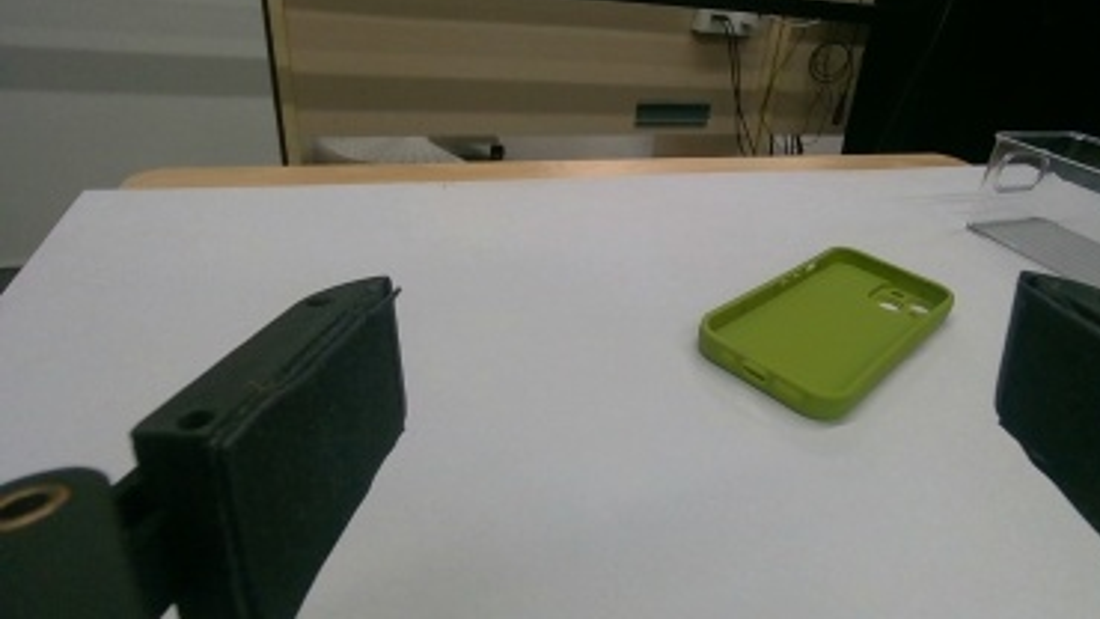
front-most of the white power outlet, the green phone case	green phone case
